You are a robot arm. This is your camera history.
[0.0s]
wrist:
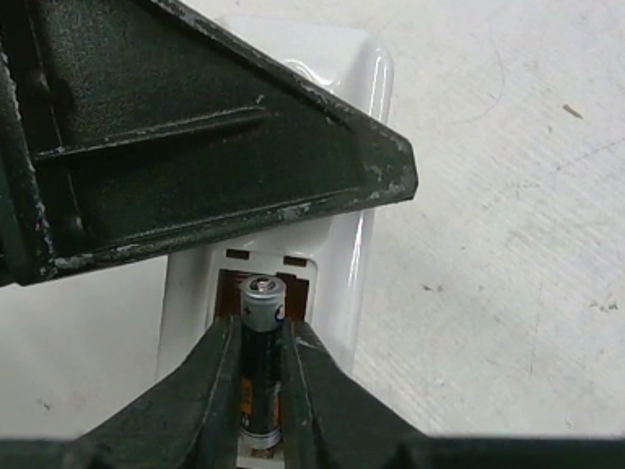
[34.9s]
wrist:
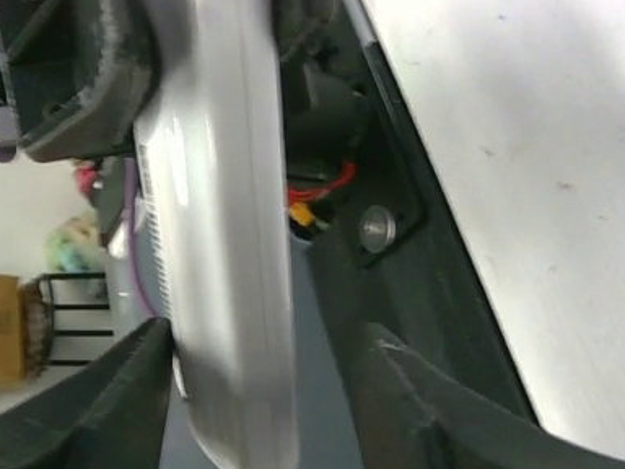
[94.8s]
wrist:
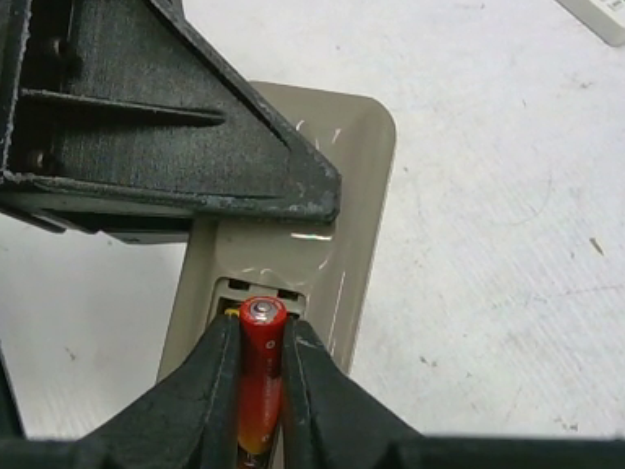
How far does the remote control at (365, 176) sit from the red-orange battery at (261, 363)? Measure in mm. They're about 54 mm apart.
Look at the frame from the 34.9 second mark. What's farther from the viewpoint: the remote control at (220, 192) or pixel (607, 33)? Probably pixel (607, 33).
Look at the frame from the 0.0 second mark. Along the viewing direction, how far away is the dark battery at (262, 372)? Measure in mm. I'd estimate 143 mm.
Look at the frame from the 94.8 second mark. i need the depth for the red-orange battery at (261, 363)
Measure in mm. It's about 141 mm away.
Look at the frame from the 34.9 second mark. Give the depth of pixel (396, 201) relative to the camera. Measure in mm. It's roughly 401 mm from the lens.
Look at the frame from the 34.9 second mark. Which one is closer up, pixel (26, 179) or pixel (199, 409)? The closer one is pixel (199, 409).
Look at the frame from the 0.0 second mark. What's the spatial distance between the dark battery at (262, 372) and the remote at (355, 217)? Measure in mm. I get 42 mm.
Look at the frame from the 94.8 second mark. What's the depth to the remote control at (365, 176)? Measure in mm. Close to 163 mm.
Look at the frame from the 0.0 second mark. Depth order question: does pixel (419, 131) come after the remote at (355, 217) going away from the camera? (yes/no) Yes
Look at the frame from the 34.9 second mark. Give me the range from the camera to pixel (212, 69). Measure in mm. I'd say 99 mm.
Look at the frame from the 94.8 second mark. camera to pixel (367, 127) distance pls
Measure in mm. It's 165 mm away.
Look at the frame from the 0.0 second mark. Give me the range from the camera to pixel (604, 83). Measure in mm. Looks like 362 mm.
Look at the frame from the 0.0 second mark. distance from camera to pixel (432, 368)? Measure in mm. About 298 mm.
